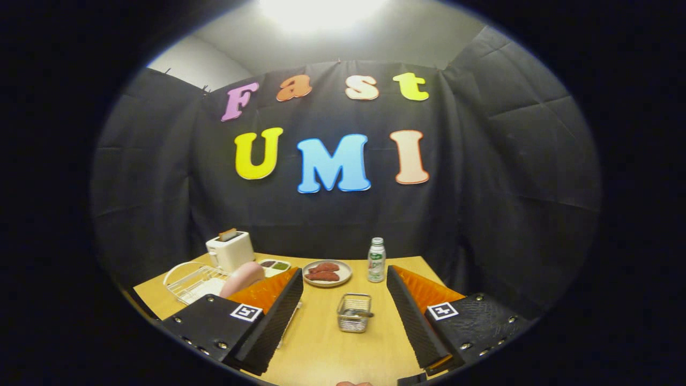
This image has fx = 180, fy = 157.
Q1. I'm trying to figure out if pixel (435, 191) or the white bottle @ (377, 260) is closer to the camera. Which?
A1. The white bottle @ (377, 260).

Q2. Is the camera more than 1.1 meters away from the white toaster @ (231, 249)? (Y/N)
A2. N.

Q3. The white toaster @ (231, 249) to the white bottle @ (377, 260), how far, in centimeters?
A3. 57 centimeters.

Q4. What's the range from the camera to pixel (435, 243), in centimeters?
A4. 79 centimeters.

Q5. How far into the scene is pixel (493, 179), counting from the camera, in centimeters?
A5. 55 centimeters.

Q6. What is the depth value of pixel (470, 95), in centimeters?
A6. 54 centimeters.

